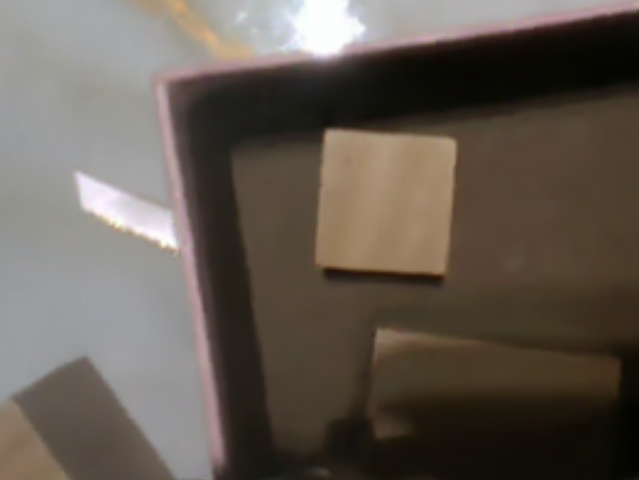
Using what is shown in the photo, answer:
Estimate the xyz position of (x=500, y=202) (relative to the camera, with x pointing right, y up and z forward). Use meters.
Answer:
(0.044, 0.009, 0.268)

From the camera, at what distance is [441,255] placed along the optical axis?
0.235m

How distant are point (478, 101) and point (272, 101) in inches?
2.12

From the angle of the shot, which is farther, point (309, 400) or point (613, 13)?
point (309, 400)

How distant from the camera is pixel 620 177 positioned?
10.53 inches

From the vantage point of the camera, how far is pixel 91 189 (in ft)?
0.909

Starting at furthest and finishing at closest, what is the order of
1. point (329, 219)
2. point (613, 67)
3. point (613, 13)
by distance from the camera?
point (613, 67) → point (329, 219) → point (613, 13)

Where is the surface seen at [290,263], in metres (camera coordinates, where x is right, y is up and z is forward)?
(-0.007, -0.006, 0.271)

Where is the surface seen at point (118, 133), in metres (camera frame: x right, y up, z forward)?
(-0.050, 0.026, 0.276)

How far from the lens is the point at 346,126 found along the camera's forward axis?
0.268 m

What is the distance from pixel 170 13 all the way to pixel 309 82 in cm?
6.0

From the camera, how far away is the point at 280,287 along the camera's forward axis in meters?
0.272

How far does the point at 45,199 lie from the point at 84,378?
1.80 inches

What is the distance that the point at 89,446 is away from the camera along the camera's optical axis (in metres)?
0.241

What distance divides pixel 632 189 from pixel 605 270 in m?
0.021

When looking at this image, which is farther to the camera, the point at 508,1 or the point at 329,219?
the point at 508,1

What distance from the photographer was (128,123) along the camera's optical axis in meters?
0.276

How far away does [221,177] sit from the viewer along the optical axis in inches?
9.94

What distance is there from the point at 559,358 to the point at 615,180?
4.7 centimetres

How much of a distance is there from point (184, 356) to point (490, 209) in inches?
3.31

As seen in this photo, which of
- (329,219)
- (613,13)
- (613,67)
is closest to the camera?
(613,13)

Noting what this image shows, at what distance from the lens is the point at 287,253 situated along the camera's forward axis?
0.271 m

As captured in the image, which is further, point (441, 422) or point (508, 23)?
point (441, 422)
